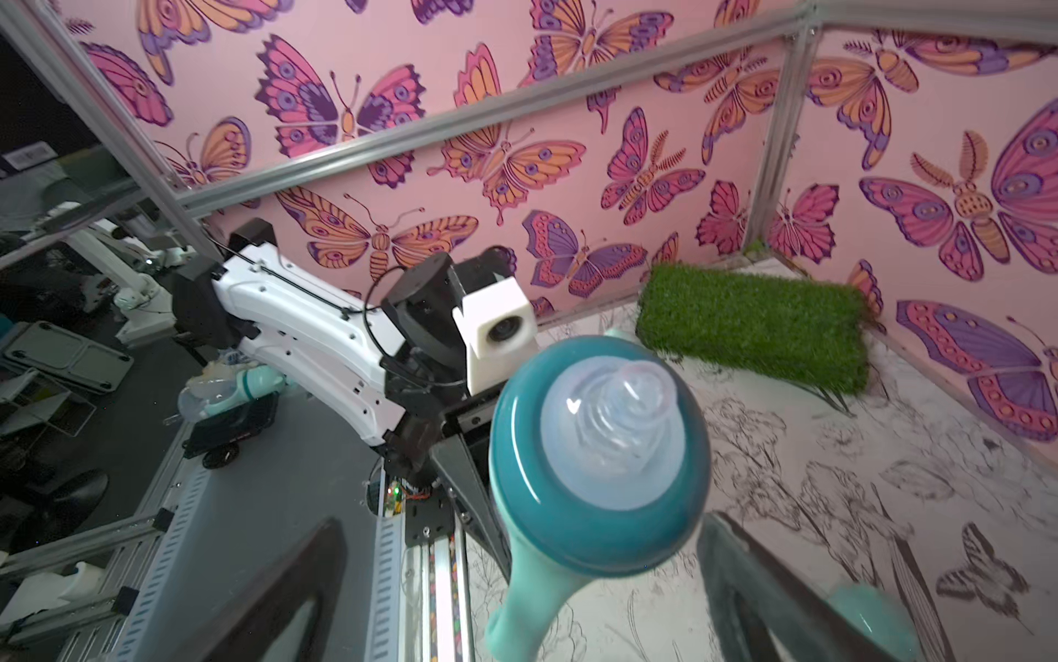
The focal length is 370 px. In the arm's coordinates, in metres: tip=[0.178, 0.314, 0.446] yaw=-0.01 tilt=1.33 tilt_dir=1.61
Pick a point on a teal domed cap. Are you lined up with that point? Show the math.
Teal domed cap: pixel (600, 541)
Where the gripper would land if lowered straight down: (522, 538)
Offset right in the image ≈ 0.020 m
Offset up in the image ≈ -0.002 m
Image right, in the arm's axes = (cos(yaw), sin(yaw)) = (cos(-0.01), sin(-0.01)) = (1.000, -0.010)
Image up, in the arm's axes = (-sin(yaw), cos(yaw)) = (0.010, 1.000)
Move = offset right * image right + offset up * image up = 0.020 * (1.000, -0.010) + (-0.002) * (0.010, 1.000) = (0.020, -0.002) m
Goal = tip + move = (0.178, 0.314) + (0.020, -0.002) = (0.198, 0.312) m
Distance to move = sqrt(0.020^2 + (-0.002)^2) = 0.02010 m
Lined up (within 0.02 m)? 0.02010 >= 0.02, so no
